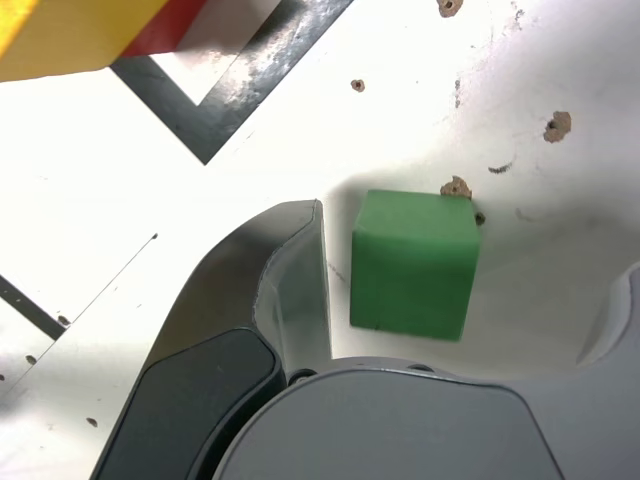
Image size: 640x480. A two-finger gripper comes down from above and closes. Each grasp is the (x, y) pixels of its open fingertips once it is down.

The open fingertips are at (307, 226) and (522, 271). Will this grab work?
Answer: Yes

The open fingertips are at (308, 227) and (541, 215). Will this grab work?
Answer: Yes

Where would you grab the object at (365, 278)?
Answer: [[335, 238], [492, 256]]

